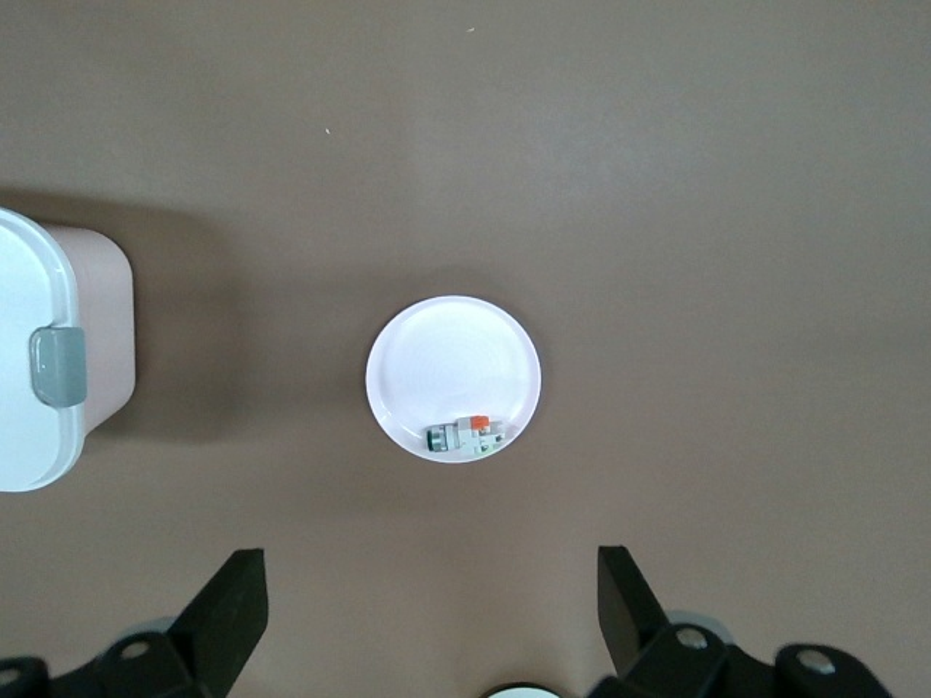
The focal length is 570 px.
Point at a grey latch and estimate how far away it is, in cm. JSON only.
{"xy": [56, 348], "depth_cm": 43.9}
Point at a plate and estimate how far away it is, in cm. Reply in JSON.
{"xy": [454, 356], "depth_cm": 60.7}
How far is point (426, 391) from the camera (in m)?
0.614
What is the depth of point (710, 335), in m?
0.608
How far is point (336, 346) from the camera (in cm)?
60.7
